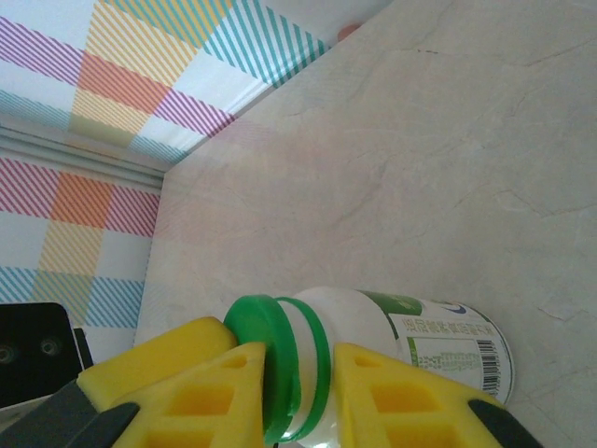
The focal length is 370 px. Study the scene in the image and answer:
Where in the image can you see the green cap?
[270, 359]

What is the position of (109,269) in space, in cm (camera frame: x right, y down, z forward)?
(-34.1, 8.1, 67.4)

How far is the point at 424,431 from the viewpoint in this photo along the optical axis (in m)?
0.057

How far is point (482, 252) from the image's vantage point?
162mm

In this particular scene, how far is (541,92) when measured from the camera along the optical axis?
0.154m

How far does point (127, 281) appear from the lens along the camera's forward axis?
0.691 meters

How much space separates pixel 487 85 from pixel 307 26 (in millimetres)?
166

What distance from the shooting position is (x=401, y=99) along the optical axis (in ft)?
0.725

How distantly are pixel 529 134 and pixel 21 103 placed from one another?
1.927ft

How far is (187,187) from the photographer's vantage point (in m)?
0.542

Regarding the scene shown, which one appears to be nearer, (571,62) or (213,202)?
(571,62)

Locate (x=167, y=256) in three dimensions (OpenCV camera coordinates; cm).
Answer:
(-19.3, 4.7, 55.9)

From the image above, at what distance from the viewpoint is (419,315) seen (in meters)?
0.124

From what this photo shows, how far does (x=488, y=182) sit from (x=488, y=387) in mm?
88

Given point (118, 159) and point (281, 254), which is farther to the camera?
point (118, 159)

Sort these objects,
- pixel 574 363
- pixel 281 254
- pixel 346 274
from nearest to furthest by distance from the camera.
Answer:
1. pixel 574 363
2. pixel 346 274
3. pixel 281 254

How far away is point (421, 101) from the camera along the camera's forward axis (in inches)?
8.20

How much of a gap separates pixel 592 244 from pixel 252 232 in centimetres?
26.1
